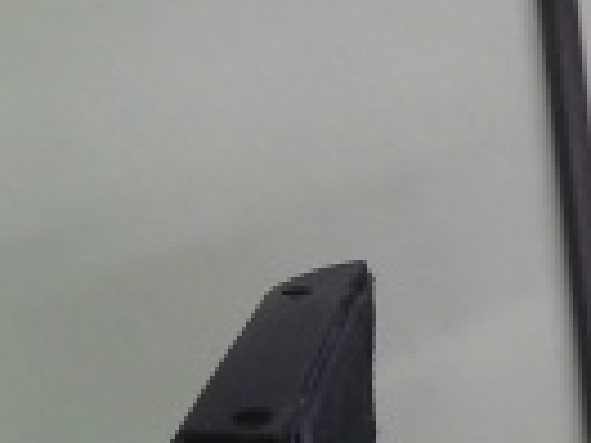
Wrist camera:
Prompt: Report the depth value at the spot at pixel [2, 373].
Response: Approximately 132 millimeters

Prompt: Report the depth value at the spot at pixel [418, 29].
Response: Approximately 168 millimeters

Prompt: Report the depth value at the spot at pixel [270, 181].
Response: Approximately 151 millimeters

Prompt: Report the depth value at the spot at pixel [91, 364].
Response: Approximately 135 millimeters

